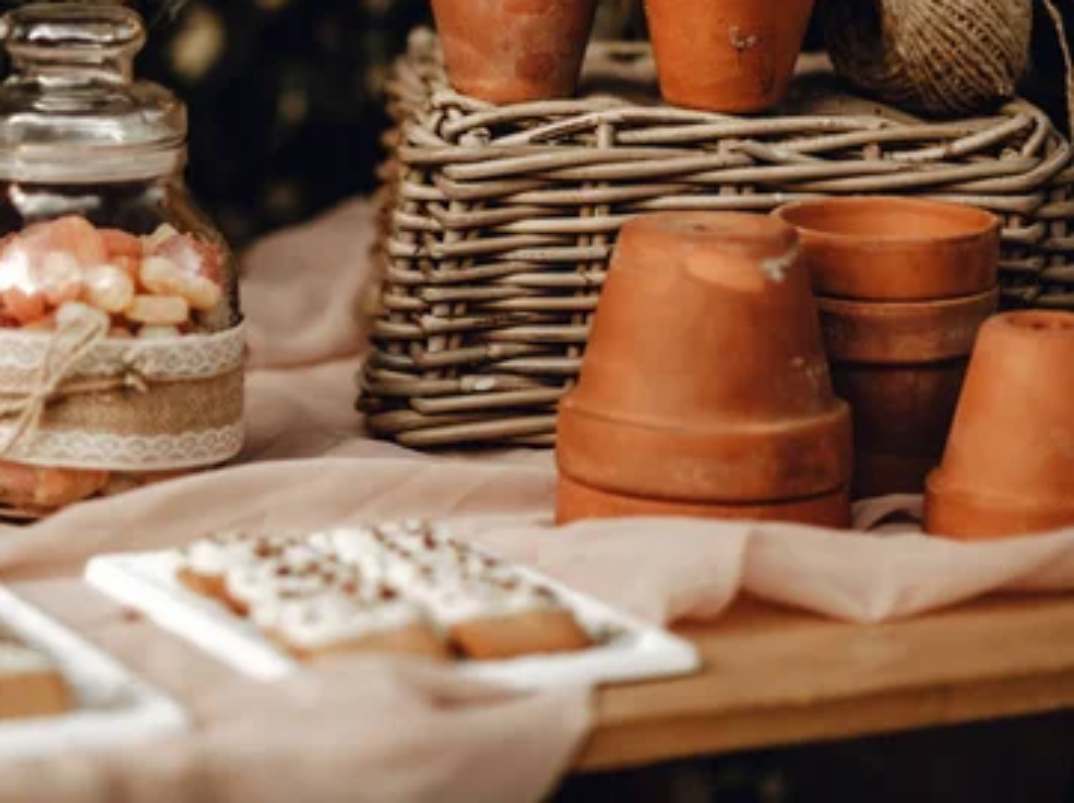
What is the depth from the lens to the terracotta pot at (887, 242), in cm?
154.9
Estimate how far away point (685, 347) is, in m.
1.486
